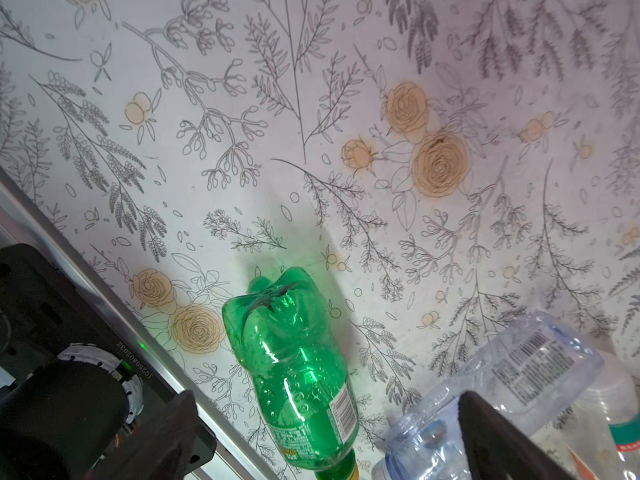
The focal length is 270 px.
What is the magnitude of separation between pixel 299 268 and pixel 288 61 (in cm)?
11.9

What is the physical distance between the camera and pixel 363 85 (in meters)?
0.16

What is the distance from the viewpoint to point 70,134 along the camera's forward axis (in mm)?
166

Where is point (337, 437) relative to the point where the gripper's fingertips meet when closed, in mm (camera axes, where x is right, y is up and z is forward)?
(6, -52, 57)

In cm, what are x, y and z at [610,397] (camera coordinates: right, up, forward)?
(20.3, -10.3, 17.5)

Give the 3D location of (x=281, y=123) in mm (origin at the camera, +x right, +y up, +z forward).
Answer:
(-23, 66, 168)

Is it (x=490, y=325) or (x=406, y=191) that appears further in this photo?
(x=490, y=325)

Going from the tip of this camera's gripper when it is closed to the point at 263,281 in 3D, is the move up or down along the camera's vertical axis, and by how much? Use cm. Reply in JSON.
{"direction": "up", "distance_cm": 2.6}

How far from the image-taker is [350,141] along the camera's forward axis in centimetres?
17.1

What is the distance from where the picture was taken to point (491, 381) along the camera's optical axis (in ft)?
0.58

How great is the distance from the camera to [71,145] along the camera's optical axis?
0.549 ft

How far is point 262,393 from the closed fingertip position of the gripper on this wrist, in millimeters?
71

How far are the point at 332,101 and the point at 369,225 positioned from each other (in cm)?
7.7

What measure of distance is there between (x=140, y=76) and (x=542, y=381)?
0.30 metres

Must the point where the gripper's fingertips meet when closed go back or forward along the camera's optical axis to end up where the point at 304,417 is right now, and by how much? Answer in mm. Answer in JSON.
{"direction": "forward", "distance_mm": 50}

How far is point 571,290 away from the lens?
20.3 centimetres

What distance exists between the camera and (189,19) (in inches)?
6.06

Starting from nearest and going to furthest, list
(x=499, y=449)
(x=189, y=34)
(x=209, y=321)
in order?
(x=499, y=449)
(x=189, y=34)
(x=209, y=321)

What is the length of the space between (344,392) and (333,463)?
0.04 m

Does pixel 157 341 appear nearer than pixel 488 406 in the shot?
No

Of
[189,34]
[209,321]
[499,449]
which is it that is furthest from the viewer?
[209,321]

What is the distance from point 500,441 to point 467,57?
0.605 feet

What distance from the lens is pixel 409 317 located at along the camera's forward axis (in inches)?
8.02

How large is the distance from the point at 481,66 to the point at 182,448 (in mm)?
228

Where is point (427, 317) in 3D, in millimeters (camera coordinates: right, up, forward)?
(84, -57, 204)

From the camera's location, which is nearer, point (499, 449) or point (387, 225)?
point (499, 449)

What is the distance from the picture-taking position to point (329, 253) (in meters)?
0.19
